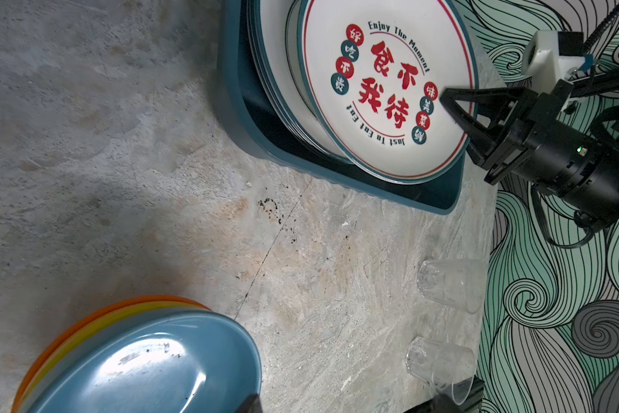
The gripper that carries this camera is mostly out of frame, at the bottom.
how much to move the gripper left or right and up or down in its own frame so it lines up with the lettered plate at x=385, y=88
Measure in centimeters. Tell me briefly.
Go 4.2 centimetres right and 9.7 centimetres up.
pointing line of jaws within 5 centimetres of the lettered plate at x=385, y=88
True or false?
false
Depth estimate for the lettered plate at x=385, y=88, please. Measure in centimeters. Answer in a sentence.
The camera is separated from the lettered plate at x=385, y=88 by 27.4 centimetres.
